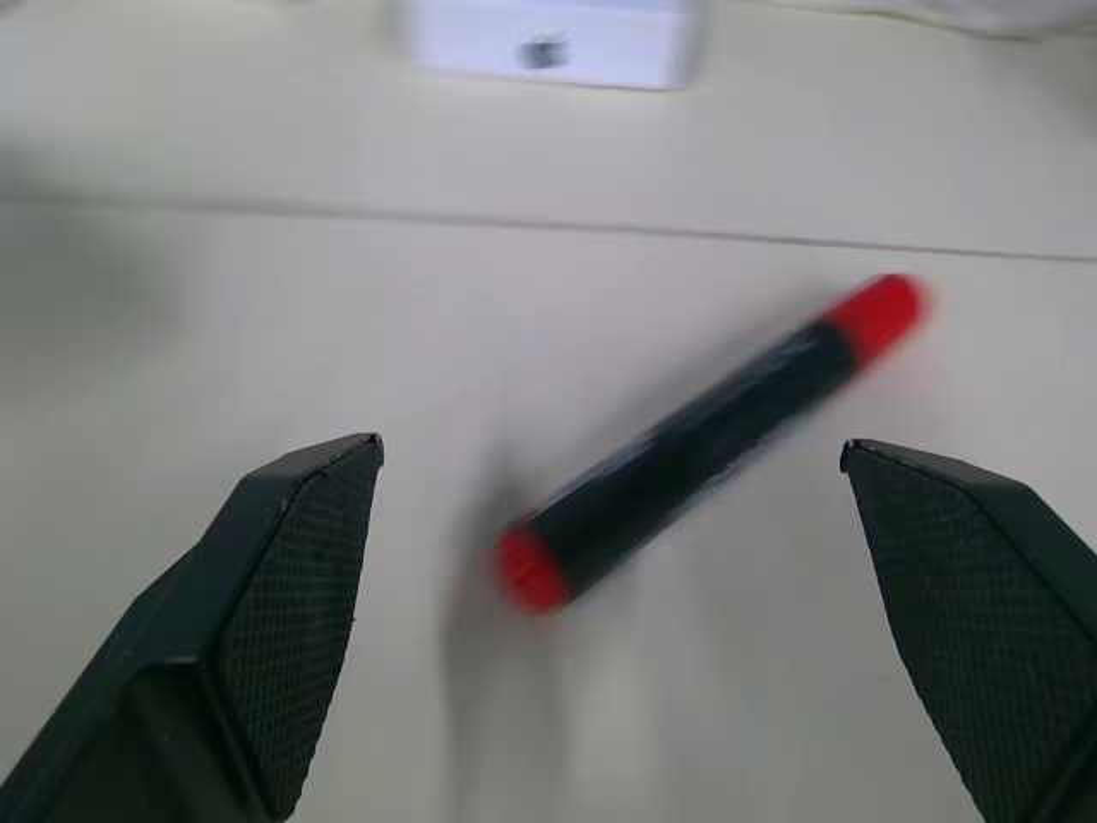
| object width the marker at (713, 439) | 1.8 centimeters. |
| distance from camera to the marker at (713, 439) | 14.3 centimeters. |
